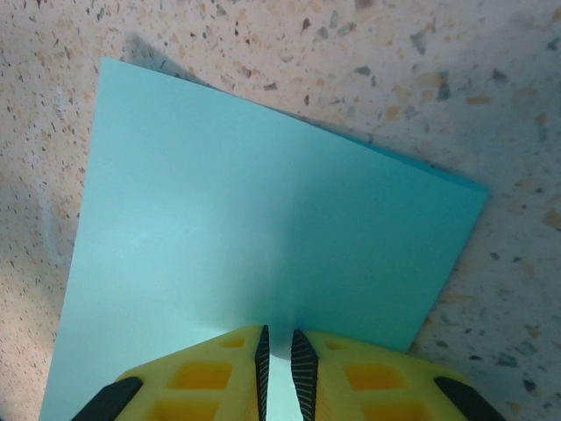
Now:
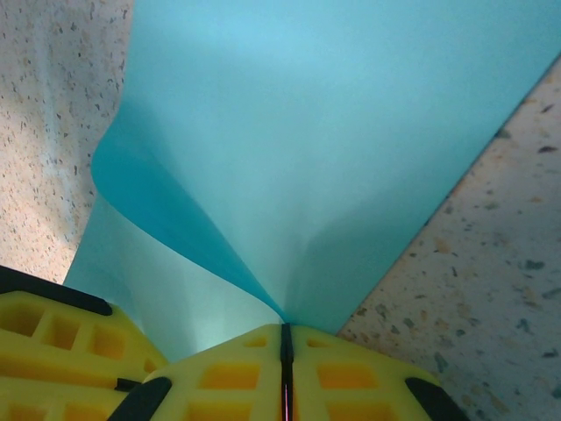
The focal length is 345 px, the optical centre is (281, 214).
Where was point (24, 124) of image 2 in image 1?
[38, 280]
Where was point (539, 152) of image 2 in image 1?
[470, 358]
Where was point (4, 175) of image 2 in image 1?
[22, 318]
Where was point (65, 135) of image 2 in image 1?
hidden
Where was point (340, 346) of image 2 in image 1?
on the gripper
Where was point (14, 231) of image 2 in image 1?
[34, 365]
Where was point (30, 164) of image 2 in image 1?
[47, 312]
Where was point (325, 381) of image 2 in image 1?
on the gripper
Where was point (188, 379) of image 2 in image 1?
on the gripper
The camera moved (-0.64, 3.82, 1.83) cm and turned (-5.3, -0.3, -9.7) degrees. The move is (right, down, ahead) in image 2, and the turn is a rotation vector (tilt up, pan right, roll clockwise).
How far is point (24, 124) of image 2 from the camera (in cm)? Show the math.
Match in image 1: (38, 280)
Lens distortion: small
Corrected for the turn = (38, 280) rotated by (5.3, 0.3, 9.7) degrees = (38, 206)
Disparity in y = 206 - 124 = 82 px
Pixels from centre = 206 - 214 = -8 px
Depth = (focal length * move down - pixels from centre * move ahead) / disparity = (345 * 3.82 - (-8) * 1.83) / 82 = (1317.9 - (-14.64)) / 82 = 1332.54 / 82 = 16.3 cm
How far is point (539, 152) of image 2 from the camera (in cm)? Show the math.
Match in image 1: (470, 358)
Lens distortion: small
Corrected for the turn = (470, 358) rotated by (5.3, 0.3, 9.7) degrees = (442, 351)
Disparity in y = 351 - 152 = 199 px
Pixels from centre = 351 - 214 = 137 px
Depth = (focal length * move down - pixels from centre * move ahead) / disparity = (345 * 3.82 - 137 * 1.83) / 199 = (1317.9 - 250.71) / 199 = 1067.19 / 199 = 5.4 cm
